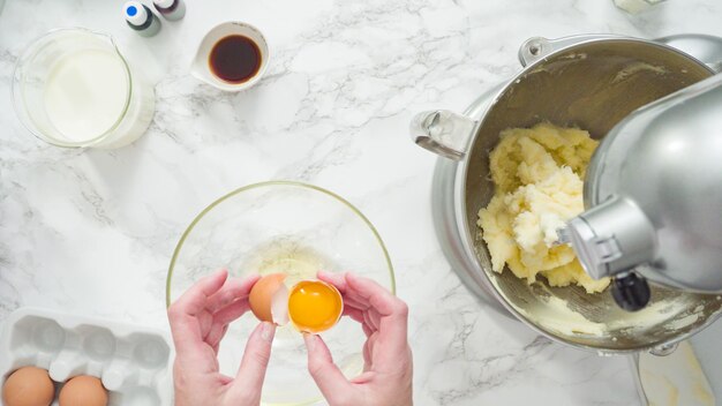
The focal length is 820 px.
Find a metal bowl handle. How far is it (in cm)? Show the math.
Position in the image: (443, 133)
Edges: (411, 125), (469, 138)
Apparent span = √((469 − 411)² + (138 − 125)²) = 59 px
Physical span ≈ 4.4 cm
Distance from the camera = focal length × physical span ÷ apparent span = 820 × 4.4 ÷ 59 = 61.2 cm
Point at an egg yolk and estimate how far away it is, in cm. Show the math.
Position in the image: (314, 306)
Edges: (288, 305), (343, 307)
Apparent span = √((343 − 288)² + (307 − 305)²) = 55 px
Physical span ≈ 4.4 cm
Distance from the camera = focal length × physical span ÷ apparent span = 820 × 4.4 ÷ 55 = 65.6 cm
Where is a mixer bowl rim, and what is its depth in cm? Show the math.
Position in the image: (465, 173)
Edges: (548, 53), (553, 339)
Apparent span = √((553 − 548)² + (339 − 53)²) = 286 px
Physical span ≈ 20.8 cm
Distance from the camera = focal length × physical span ÷ apparent span = 820 × 20.8 ÷ 286 = 59.6 cm
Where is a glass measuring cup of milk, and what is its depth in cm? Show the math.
Position in the image: (81, 91)
Edges: (17, 62), (149, 122)
Apparent span = √((149 − 17)² + (122 − 62)²) = 145 px
Physical span ≈ 13.0 cm
Distance from the camera = focal length × physical span ÷ apparent span = 820 × 13.0 ÷ 145 = 73.5 cm
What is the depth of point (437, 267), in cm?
75.6
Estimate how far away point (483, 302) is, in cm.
75.5
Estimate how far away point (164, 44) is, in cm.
75.8
